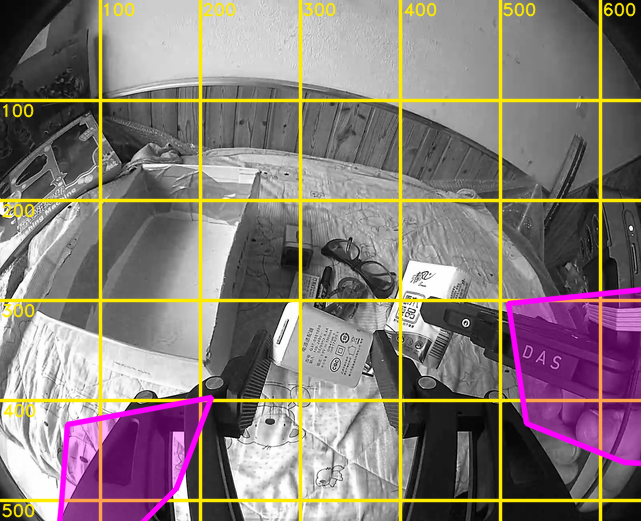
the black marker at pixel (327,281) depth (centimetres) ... 38.6
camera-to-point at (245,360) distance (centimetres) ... 9.1
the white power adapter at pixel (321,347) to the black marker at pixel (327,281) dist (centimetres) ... 28.2
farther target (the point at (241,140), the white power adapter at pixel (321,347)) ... point at (241,140)
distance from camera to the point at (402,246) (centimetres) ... 50.6
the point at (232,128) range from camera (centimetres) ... 58.1
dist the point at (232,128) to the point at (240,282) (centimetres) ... 51.5
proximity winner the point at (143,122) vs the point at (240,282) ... point at (240,282)
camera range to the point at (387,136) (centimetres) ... 63.3
